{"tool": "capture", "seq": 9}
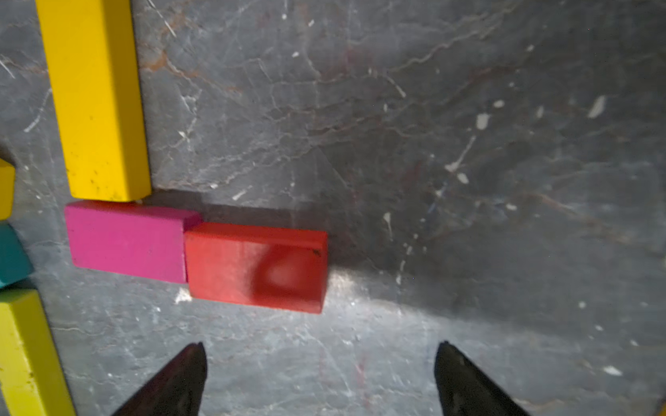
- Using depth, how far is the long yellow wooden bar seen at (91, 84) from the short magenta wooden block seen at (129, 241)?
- 0.061 m
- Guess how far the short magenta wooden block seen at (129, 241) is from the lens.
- 0.116 m
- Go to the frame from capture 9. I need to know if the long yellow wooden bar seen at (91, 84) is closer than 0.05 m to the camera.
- no
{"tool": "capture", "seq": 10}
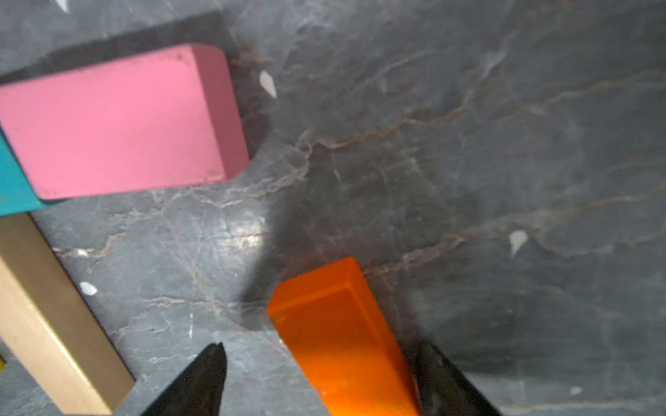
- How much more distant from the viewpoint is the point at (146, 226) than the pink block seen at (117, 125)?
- 0.029 m
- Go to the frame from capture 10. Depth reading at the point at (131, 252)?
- 0.099 m
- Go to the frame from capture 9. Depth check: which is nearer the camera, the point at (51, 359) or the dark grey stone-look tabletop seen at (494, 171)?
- the dark grey stone-look tabletop seen at (494, 171)
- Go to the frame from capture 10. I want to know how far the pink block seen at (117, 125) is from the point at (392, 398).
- 0.106 m
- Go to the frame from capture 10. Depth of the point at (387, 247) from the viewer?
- 0.084 m
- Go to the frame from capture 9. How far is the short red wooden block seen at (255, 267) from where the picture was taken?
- 0.111 m
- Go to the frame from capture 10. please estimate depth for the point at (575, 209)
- 0.072 m
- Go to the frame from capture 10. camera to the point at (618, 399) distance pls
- 0.094 m
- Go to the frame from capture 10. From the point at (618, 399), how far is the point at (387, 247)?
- 0.094 m
